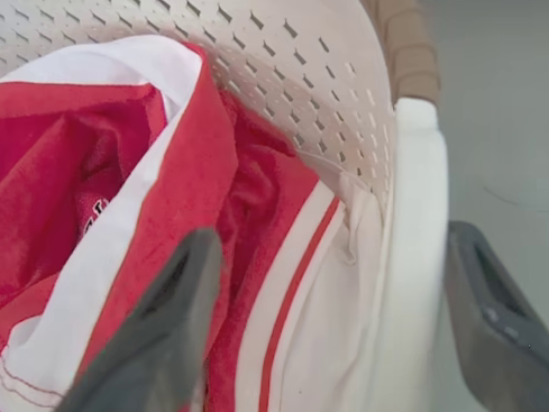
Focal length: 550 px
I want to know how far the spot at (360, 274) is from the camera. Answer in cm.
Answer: 20.8
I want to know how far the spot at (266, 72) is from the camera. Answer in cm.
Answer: 18.6
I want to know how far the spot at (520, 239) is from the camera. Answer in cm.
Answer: 23.5
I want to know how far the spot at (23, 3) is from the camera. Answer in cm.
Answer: 21.0
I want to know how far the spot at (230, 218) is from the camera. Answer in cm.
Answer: 20.2
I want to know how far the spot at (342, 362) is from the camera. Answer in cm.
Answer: 20.6
